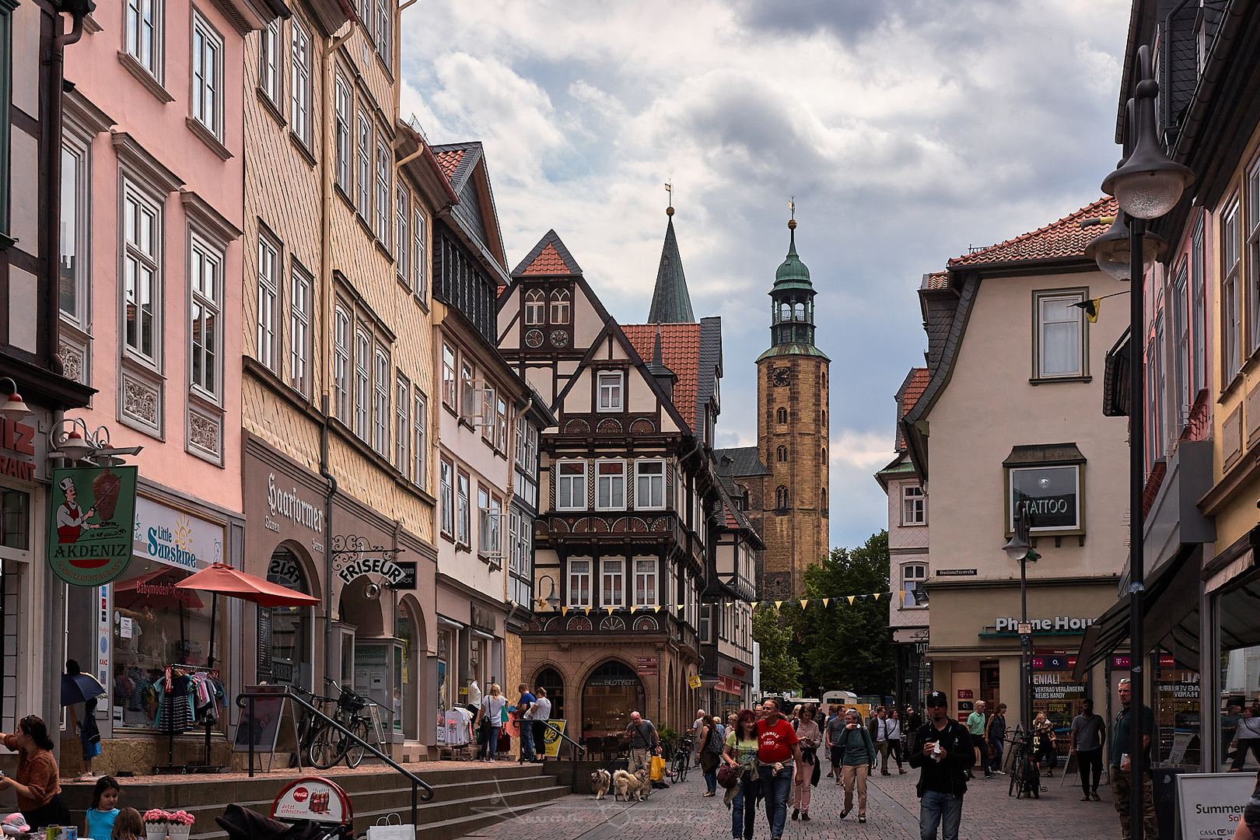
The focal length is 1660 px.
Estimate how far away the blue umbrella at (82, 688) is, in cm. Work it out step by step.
Opposite edges: (60, 690), (105, 690)
Real size: about 36.8 cm
Size in the image = 105 - 60 = 45 px
Depth = focal length * real size / size in the image = 1660 * 36.8 / 45 = 1357.5 cm
